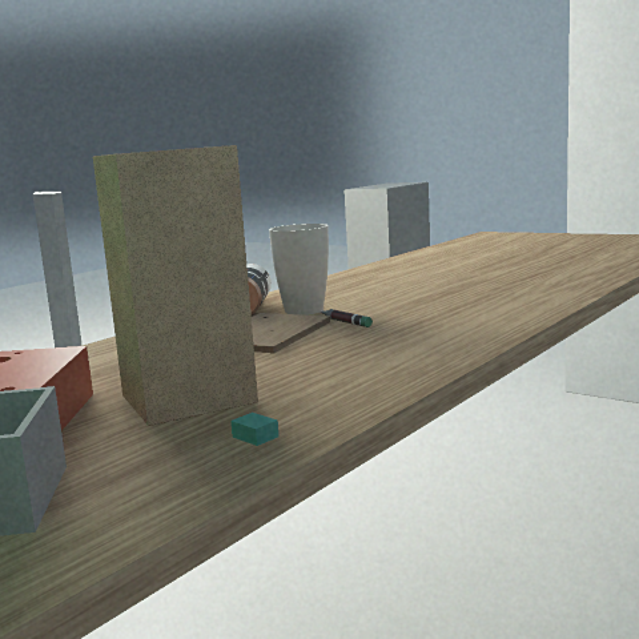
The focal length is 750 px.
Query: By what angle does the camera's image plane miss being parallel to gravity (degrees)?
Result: 13°.
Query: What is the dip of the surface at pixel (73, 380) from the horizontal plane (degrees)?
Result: 90°.
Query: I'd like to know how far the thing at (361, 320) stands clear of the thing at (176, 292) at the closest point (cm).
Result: 25.9 centimeters.
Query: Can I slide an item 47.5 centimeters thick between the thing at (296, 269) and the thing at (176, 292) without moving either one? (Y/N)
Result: N.
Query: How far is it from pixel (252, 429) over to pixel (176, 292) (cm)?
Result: 15.3 centimeters.
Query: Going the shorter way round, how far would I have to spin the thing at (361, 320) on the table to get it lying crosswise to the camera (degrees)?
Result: 52°.
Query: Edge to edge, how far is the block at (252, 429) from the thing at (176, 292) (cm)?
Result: 6.5 centimeters.
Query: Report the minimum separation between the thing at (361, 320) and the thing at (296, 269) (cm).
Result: 2.3 centimeters.
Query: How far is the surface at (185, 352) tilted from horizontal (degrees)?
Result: 90°.
